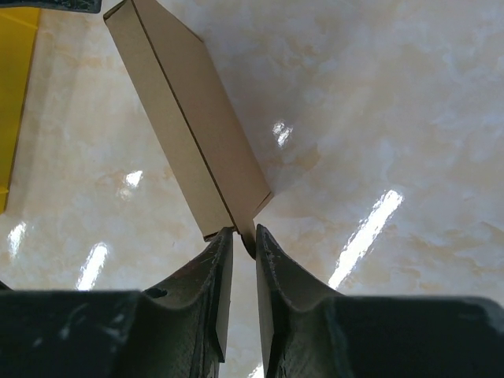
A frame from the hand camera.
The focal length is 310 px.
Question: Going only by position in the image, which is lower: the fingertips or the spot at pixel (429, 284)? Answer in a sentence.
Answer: In the image, the spot at pixel (429, 284) appears lower than the fingertips.

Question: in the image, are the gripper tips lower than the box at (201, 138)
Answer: Yes.

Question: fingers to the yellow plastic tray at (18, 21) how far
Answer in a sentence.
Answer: From the end effector fingertips to the yellow plastic tray at (18, 21) it is 0.251 metres.

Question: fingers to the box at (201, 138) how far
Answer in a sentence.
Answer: From the end effector fingertips to the box at (201, 138) it is 0.054 metres.

